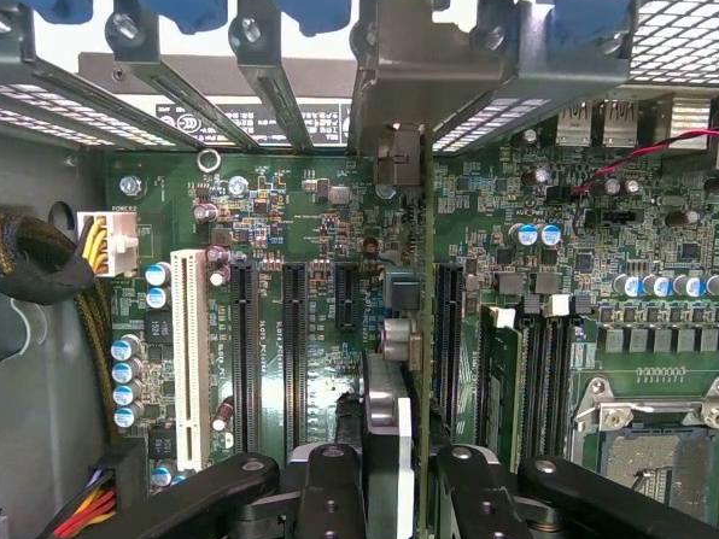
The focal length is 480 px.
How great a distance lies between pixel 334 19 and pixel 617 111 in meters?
0.142

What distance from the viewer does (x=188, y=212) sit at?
187 millimetres

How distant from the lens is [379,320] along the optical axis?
195 mm

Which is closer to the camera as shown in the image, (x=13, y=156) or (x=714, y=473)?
(x=13, y=156)

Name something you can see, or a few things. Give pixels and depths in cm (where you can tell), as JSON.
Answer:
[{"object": "processor socket", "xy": [662, 446], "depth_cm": 20.4}, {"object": "gpu", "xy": [426, 275]}, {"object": "motherboard", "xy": [326, 214], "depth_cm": 19.0}]

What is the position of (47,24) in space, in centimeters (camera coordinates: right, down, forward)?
(-5.0, -3.9, 7.6)

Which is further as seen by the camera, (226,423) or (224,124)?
(226,423)

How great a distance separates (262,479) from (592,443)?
0.167m

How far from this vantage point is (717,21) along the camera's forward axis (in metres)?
0.104

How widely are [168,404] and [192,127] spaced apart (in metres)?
0.114

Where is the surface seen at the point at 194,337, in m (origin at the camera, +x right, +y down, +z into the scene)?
(-0.063, 0.026, 0.181)

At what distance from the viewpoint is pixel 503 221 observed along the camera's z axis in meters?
0.193

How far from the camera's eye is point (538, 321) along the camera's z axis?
0.193 meters

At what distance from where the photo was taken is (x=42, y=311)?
0.157 m

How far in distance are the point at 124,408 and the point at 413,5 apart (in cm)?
17.9

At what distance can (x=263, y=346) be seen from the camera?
0.635 ft

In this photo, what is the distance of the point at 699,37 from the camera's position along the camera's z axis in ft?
0.375
